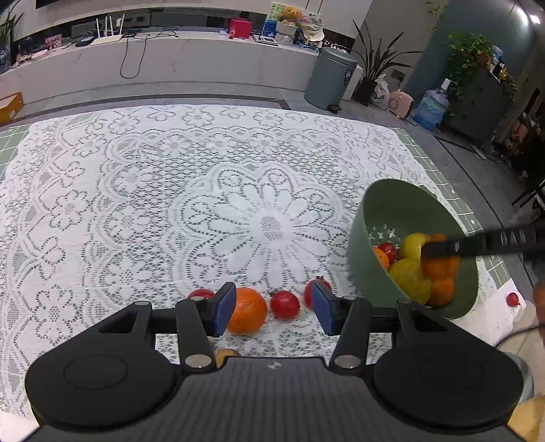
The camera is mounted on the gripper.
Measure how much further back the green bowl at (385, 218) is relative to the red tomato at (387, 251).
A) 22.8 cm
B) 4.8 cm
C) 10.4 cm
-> B
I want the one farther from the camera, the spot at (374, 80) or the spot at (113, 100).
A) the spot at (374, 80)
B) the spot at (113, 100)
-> A
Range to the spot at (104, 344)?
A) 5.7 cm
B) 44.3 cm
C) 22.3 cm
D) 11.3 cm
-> A
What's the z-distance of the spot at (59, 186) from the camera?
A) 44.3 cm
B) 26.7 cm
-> B
